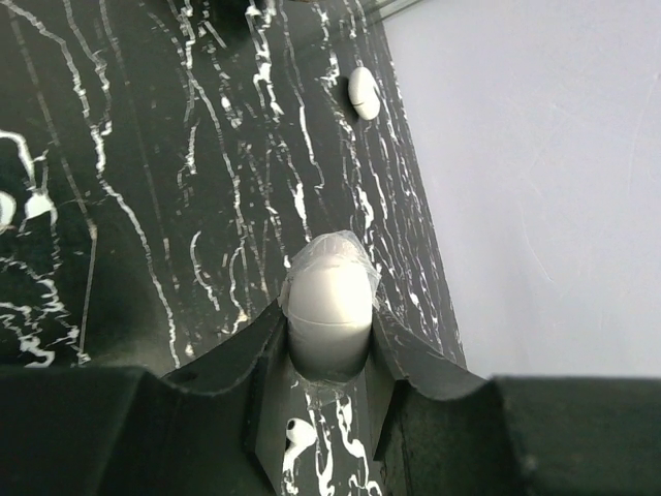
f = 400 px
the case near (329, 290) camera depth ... 4 in
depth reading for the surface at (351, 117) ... 17 in
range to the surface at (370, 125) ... 18 in
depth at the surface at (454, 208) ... 27 in
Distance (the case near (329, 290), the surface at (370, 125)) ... 15 in
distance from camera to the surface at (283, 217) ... 11 in
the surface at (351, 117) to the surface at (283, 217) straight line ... 8 in
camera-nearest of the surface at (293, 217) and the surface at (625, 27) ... The surface at (293, 217)
